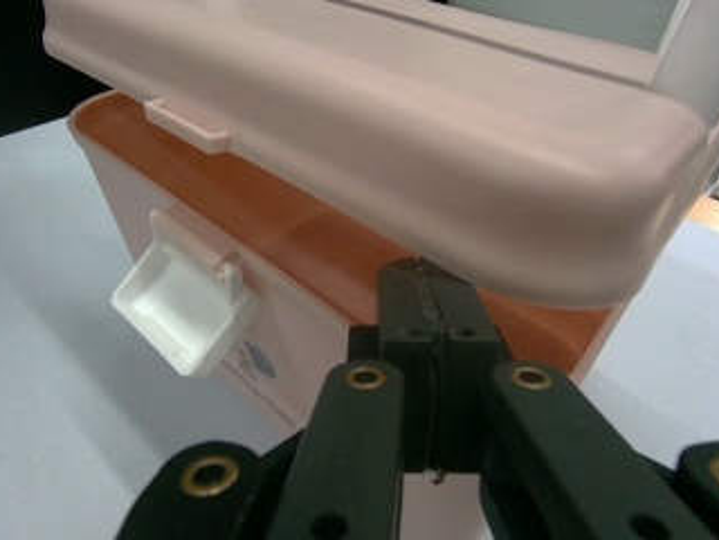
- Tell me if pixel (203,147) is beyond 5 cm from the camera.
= Yes.
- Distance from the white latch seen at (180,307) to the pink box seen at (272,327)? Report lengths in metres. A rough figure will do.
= 0.03
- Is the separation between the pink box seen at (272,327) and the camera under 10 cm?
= No.
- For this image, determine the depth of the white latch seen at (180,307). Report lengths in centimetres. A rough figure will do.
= 16
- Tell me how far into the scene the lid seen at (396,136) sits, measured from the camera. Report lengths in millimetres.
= 77
